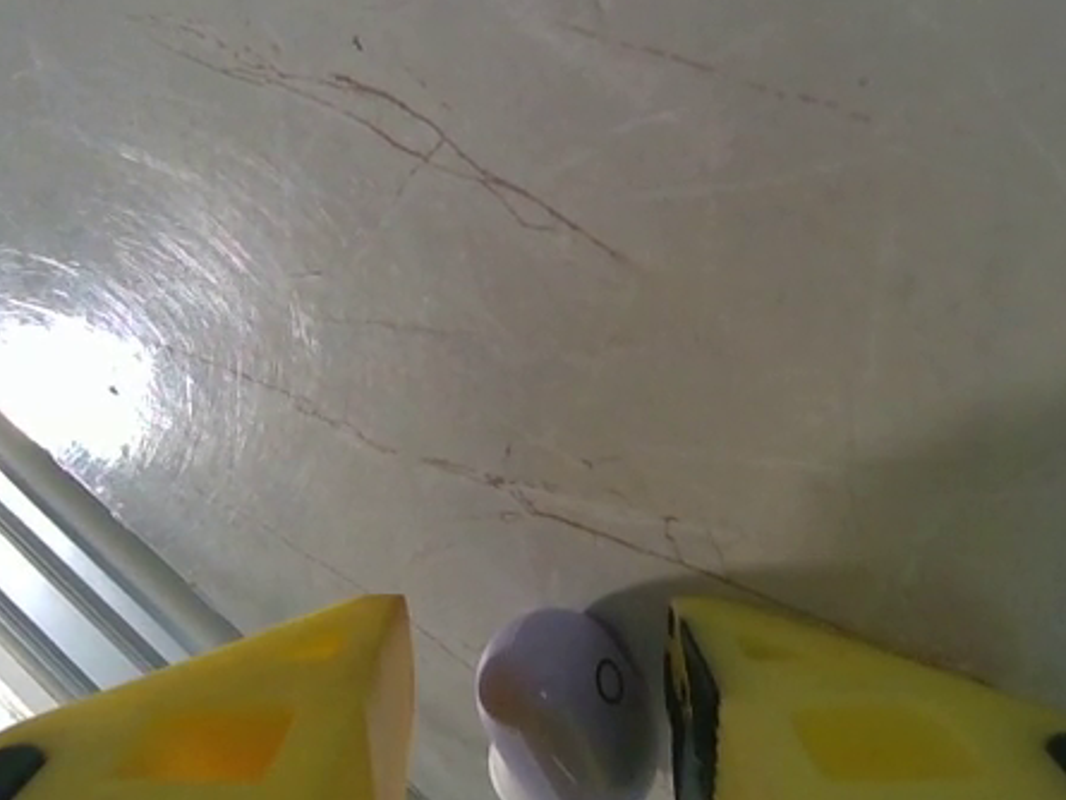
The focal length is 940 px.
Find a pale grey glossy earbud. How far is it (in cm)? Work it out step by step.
Pixel: (564, 700)
Edges: (487, 731), (647, 702)
Apparent size = √((647 − 487)² + (731 − 702)²) = 163 px
Real size ≈ 1.6 cm
Depth = focal length × real size / apparent size = 940 × 1.6 / 163 = 9.2 cm
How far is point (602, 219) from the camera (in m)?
0.077
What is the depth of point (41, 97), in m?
0.112
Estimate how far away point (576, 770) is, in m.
0.087
